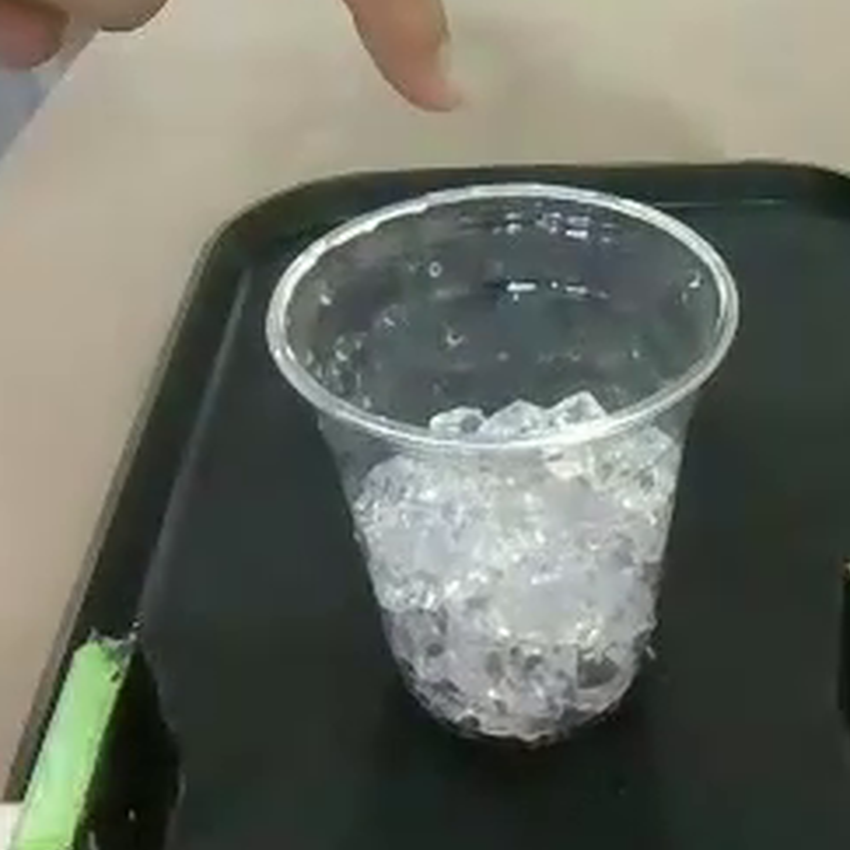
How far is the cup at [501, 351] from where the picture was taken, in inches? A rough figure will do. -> 12 in
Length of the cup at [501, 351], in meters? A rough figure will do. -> 0.12 m
